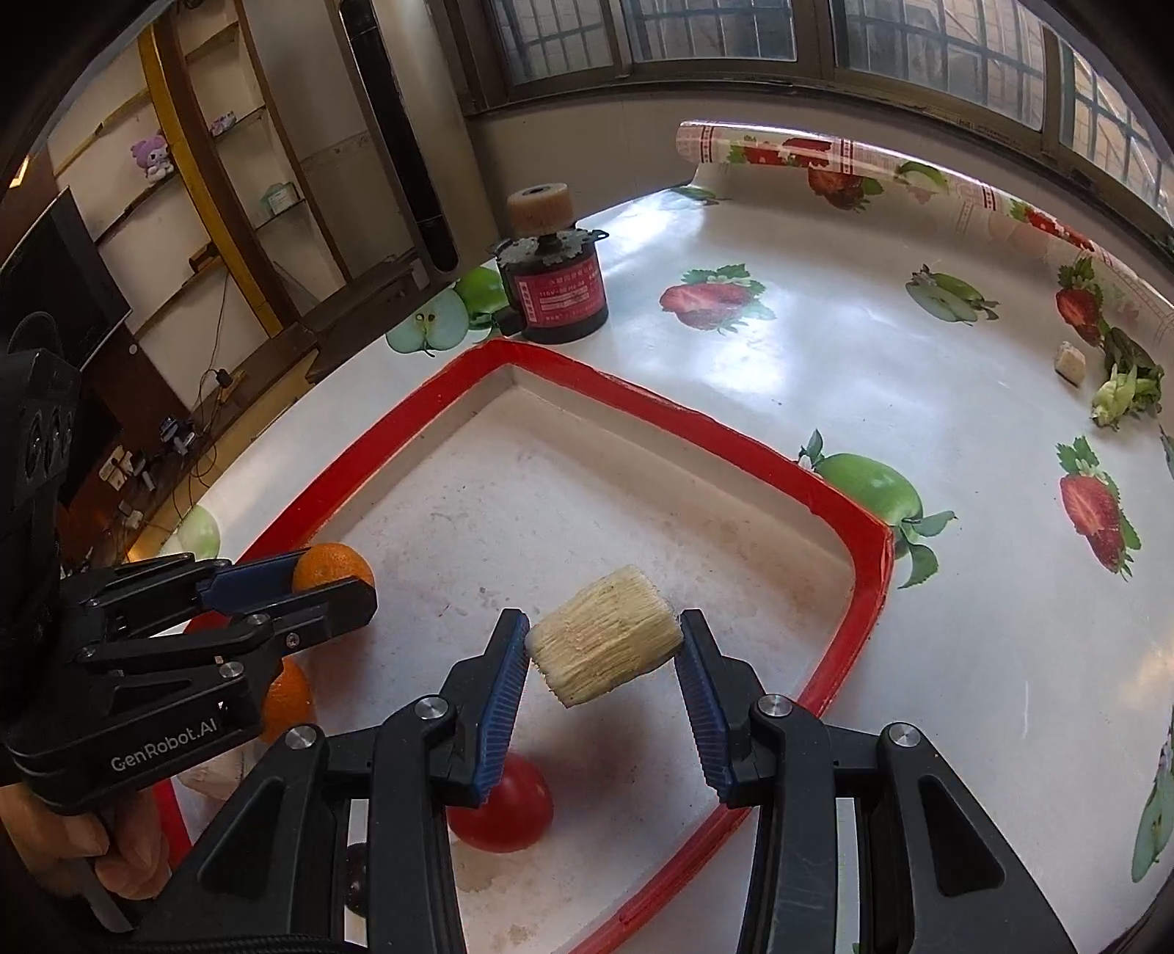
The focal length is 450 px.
the beige corn-cob chunk at (617, 627), width
Answer in a sentence.
It measures about 3.6 centimetres.
